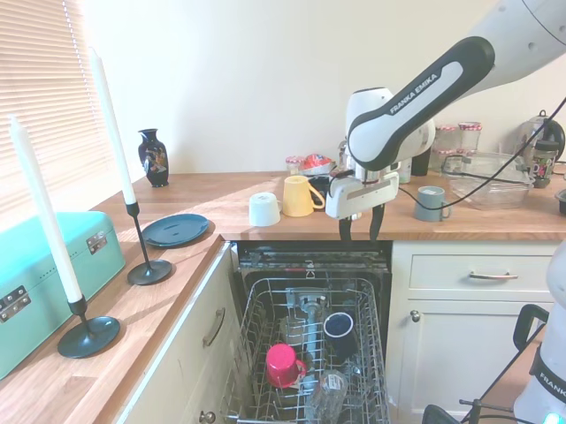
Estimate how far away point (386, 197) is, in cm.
81.3
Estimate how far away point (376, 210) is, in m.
0.823
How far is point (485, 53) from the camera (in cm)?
46.1
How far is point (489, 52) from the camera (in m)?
0.462
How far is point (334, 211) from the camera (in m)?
0.731
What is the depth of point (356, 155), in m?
0.608
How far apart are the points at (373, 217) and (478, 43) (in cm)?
44.2
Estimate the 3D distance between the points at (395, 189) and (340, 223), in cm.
15.9
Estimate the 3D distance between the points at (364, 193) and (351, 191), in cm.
4.3
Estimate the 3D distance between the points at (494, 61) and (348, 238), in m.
0.434
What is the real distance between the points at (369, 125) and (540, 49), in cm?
23.7
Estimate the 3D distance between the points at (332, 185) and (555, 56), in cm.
39.5
